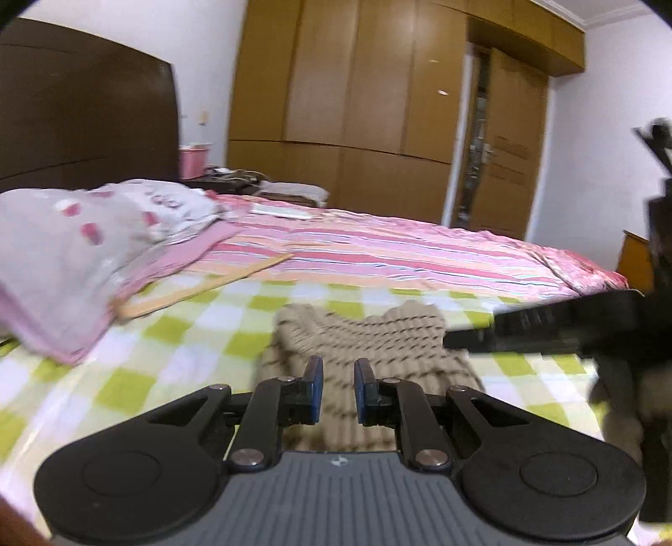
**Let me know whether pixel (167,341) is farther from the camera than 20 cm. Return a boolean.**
True

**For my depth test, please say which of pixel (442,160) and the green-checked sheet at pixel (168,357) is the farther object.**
Pixel (442,160)

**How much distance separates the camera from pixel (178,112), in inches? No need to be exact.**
42 in

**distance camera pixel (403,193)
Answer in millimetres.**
2188 mm

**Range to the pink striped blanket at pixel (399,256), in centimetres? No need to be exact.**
75 cm

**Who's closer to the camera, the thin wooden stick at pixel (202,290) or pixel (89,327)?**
Pixel (89,327)

